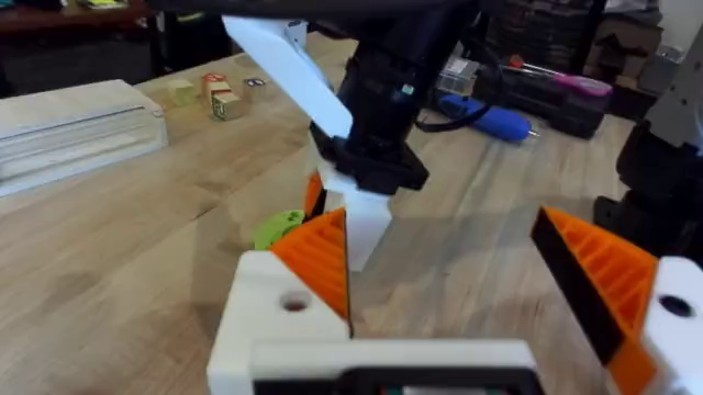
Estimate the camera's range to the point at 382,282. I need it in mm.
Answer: 378 millimeters
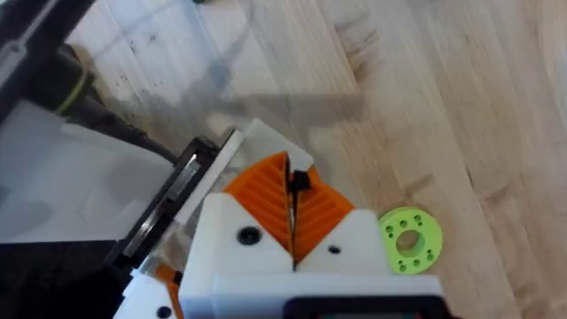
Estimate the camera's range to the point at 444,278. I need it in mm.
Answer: 446 millimeters
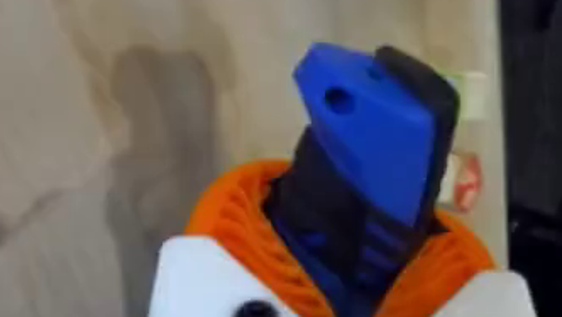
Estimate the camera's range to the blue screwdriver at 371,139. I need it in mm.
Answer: 154 millimeters
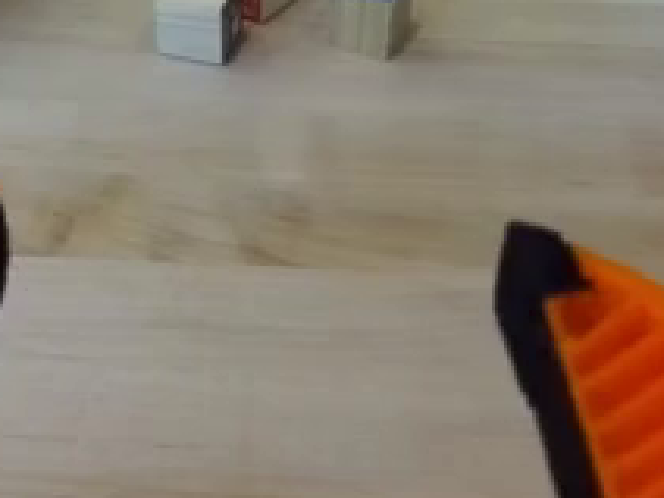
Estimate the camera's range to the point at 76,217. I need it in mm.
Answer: 415 millimeters
